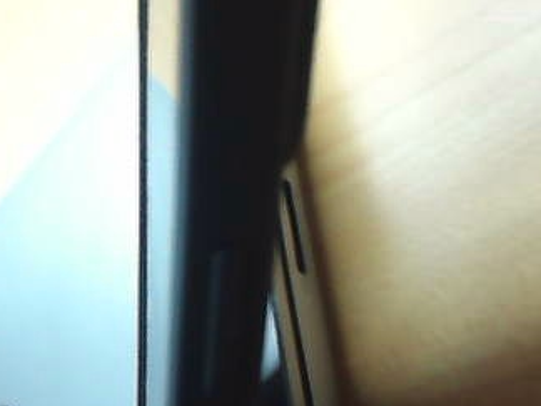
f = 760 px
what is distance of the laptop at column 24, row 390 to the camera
0.249 m
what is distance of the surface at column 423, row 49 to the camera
0.167 m
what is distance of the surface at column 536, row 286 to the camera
0.136 m
